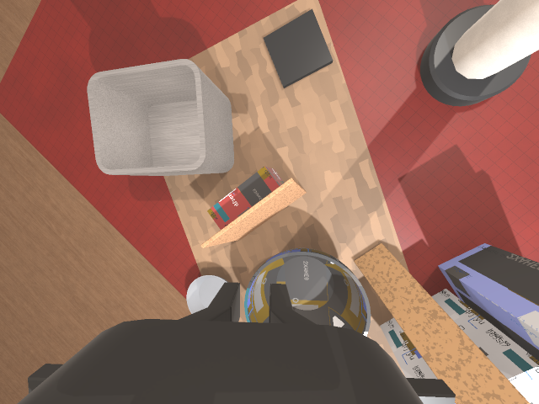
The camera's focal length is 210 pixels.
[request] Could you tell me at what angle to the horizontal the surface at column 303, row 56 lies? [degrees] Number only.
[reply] 0
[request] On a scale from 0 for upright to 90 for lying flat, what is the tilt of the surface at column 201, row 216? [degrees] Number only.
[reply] 90
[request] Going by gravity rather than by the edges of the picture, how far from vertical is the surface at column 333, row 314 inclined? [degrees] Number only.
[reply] 31
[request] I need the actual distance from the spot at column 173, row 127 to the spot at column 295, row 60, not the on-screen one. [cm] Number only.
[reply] 18.1
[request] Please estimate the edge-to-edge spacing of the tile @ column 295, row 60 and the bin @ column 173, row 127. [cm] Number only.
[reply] 7.0
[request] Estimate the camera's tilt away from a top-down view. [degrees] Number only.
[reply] 12
